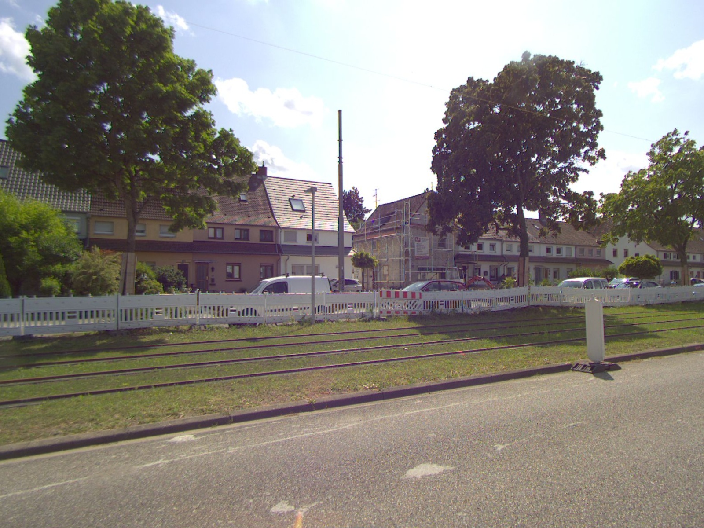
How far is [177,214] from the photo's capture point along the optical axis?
46.0 ft

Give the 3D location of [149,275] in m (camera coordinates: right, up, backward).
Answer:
(-11.83, -0.63, -25.52)

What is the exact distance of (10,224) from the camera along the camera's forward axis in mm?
21863

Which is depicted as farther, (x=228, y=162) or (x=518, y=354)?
(x=228, y=162)

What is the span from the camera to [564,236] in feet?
173

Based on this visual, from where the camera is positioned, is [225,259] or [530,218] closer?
[225,259]

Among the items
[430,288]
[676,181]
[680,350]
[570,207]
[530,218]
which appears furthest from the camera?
[530,218]

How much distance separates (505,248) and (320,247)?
2212 centimetres

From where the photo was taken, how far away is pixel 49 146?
1119cm

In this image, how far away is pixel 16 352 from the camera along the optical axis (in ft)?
30.7

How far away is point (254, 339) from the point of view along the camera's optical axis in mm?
11128

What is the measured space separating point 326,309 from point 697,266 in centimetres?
7569

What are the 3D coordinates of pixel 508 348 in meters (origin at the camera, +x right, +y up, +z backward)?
(3.35, -1.75, -9.20)

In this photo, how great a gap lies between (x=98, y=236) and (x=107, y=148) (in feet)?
61.2

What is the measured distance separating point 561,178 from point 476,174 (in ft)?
17.3

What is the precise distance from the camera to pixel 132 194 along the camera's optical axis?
13.9 meters

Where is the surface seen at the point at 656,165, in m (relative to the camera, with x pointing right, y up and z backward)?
(21.51, 6.68, -30.25)

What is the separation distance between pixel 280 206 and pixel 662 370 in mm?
31640

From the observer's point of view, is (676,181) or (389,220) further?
(389,220)

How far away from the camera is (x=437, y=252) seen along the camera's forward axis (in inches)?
1645

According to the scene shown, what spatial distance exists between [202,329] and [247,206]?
76.4ft

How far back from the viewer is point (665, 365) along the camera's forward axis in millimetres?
7485

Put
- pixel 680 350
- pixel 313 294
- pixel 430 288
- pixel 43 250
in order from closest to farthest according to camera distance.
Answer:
pixel 680 350
pixel 313 294
pixel 430 288
pixel 43 250
